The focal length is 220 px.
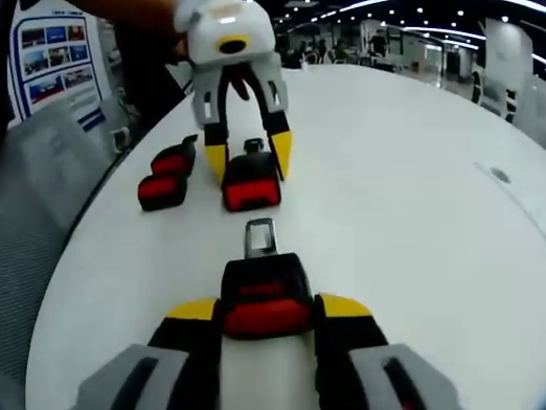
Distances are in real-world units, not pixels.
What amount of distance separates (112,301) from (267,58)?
259mm

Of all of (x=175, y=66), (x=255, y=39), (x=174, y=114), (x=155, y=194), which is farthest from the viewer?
(x=175, y=66)

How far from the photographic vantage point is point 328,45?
4.628 m

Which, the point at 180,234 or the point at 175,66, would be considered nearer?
the point at 180,234

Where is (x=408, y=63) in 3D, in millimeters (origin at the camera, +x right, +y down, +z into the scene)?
(3545, -3592, 4018)

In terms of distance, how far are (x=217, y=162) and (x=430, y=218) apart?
0.211 metres

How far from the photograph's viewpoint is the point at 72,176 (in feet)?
0.768

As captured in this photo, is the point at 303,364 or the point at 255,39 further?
the point at 255,39

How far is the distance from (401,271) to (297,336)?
0.276 ft

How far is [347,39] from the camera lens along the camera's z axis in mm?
4417

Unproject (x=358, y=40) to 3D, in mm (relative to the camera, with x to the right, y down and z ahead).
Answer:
(2328, -4319, 4333)

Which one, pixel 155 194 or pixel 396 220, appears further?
pixel 155 194

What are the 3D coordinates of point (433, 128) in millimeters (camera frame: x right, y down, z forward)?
(318, -148, 332)

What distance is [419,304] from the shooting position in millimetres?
110

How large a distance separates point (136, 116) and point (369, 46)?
233.21 inches

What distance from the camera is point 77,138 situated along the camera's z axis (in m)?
0.258

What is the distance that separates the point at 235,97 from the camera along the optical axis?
60.8 cm

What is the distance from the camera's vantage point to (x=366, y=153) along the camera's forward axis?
264mm

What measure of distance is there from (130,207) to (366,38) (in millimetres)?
6513

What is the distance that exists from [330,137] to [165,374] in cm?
32.5

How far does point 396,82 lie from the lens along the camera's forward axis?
2.480 ft

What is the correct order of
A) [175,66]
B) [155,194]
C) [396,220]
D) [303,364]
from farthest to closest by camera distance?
[175,66], [155,194], [396,220], [303,364]

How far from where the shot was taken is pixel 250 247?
158mm
